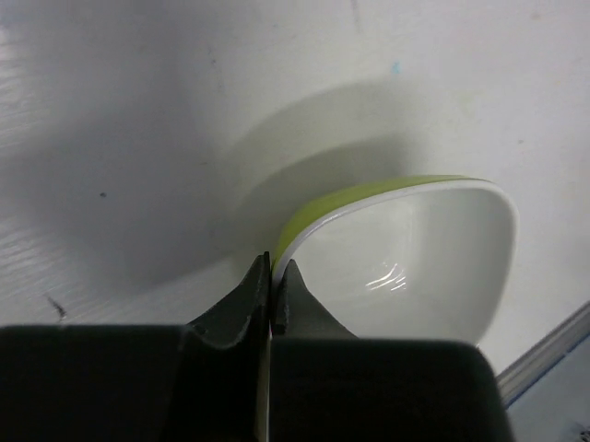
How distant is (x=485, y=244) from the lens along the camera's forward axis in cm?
14.7

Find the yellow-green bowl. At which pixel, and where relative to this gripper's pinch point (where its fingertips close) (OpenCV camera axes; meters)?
[406,258], offset (0.061, 0.000, 0.029)

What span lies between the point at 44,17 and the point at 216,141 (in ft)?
0.204

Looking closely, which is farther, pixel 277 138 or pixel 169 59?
pixel 277 138

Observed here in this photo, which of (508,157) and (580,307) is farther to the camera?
(580,307)

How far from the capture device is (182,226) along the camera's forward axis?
0.482ft

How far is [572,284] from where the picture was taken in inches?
15.28

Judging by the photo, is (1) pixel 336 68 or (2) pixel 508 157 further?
(2) pixel 508 157

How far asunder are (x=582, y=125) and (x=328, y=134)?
0.747ft

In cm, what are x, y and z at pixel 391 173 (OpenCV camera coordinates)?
(5.2, -2.7, 19.2)

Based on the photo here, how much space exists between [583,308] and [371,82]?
45.5 centimetres

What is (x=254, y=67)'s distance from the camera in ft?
0.446

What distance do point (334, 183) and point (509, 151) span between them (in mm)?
139

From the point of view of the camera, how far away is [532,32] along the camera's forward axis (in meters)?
0.202

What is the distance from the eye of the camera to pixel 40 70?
0.106 meters

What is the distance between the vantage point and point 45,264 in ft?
0.419

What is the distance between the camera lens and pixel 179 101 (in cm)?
12.8

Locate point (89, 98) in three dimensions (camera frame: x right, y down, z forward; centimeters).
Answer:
(-6.5, -4.0, 11.5)
